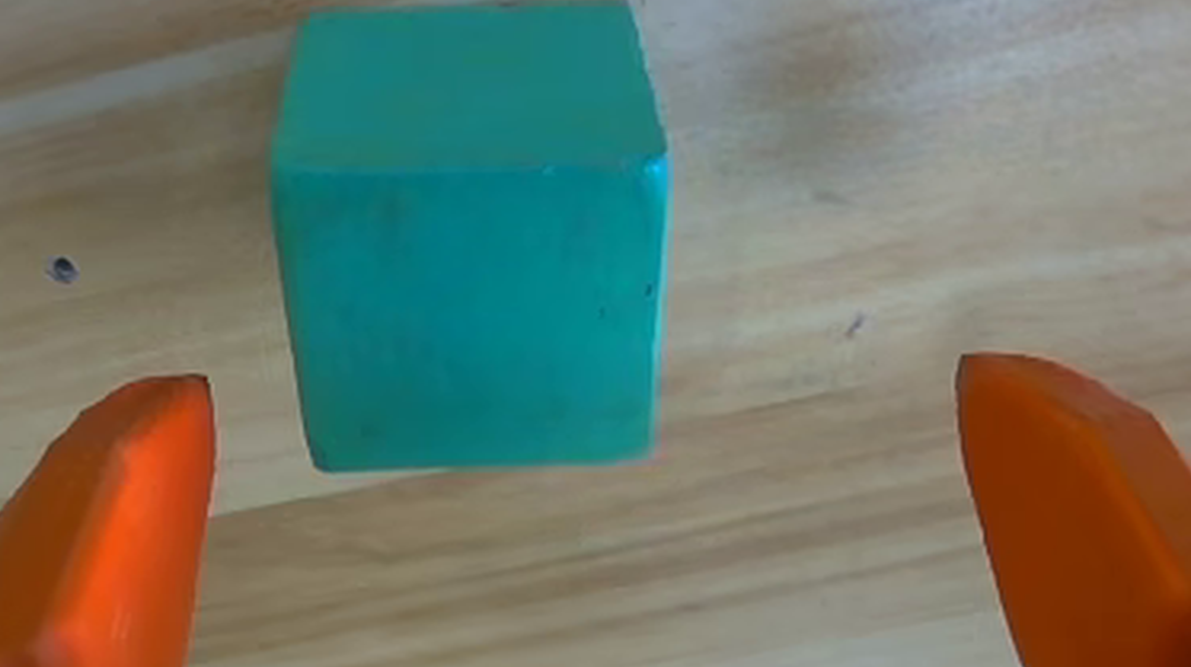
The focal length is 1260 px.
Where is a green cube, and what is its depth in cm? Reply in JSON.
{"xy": [467, 234], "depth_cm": 12.7}
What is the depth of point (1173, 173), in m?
0.17
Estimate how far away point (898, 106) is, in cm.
16.6
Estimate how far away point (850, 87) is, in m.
0.16
